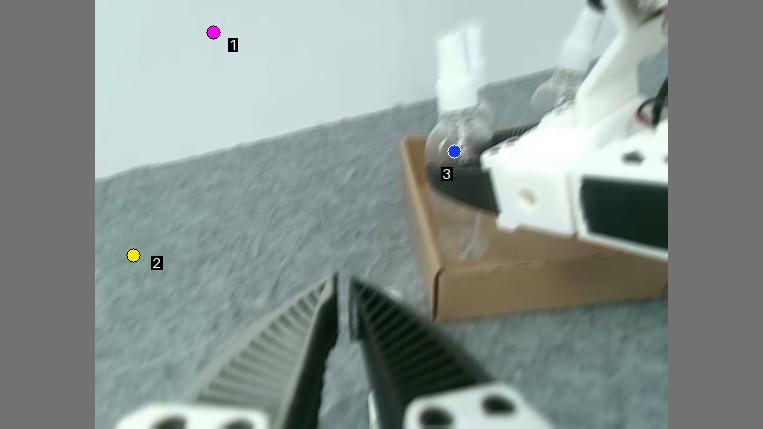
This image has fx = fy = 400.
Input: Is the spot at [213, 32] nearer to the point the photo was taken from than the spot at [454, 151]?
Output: No.
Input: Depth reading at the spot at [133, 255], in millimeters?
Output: ~310 millimeters.
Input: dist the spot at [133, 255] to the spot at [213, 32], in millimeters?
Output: ~206 millimeters.
